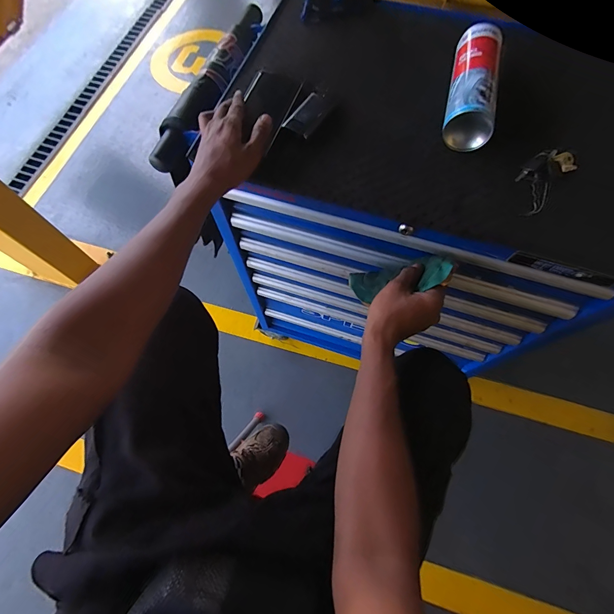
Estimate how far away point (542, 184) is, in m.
0.47
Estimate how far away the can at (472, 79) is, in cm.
50.8
